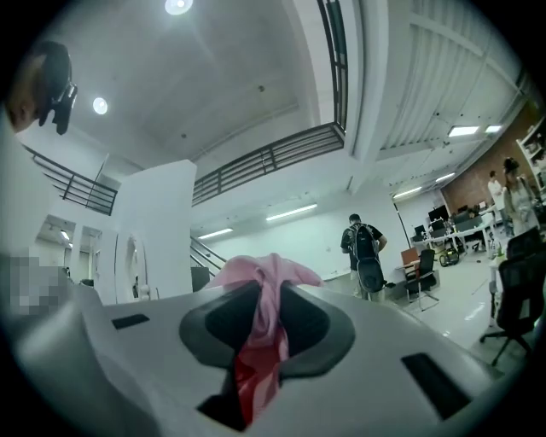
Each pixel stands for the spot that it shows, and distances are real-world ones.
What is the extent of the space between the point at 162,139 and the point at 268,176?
5022 millimetres

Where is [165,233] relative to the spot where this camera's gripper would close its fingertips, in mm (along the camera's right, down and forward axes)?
(-695, 51, 602)

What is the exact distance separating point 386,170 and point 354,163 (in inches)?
53.50

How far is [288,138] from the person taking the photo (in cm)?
275.6

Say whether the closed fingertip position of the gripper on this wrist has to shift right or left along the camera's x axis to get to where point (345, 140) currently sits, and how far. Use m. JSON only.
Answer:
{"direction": "right", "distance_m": 1.275}

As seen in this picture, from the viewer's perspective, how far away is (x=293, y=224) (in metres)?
3.366

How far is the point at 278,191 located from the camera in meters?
2.580

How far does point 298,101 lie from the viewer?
12.048 ft

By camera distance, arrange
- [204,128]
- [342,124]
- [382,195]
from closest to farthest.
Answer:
1. [342,124]
2. [382,195]
3. [204,128]

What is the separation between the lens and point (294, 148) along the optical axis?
8.574ft

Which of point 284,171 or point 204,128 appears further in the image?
point 204,128

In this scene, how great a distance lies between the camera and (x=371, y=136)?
1299 millimetres

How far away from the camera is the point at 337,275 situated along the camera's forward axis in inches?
94.22

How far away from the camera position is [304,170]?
2.361 m

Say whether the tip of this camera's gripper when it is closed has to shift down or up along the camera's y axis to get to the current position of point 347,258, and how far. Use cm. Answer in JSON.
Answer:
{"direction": "down", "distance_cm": 89.8}

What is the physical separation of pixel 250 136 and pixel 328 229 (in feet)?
14.938

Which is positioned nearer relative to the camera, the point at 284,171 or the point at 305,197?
the point at 284,171

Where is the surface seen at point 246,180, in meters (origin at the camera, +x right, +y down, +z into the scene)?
(-0.591, -0.838, 2.819)

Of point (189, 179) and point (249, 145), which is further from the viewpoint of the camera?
point (249, 145)

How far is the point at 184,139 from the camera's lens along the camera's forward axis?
164.83 inches

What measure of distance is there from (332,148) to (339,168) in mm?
497

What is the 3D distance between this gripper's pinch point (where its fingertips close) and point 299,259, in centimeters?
317.6

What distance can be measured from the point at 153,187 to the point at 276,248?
2877 millimetres

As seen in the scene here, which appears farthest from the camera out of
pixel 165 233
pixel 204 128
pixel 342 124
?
pixel 204 128

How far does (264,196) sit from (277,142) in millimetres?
1378

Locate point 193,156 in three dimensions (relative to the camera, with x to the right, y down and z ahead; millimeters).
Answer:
(-3661, -2828, 5116)

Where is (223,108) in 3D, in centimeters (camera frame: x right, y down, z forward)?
(-167.8, -377.8, 354.5)
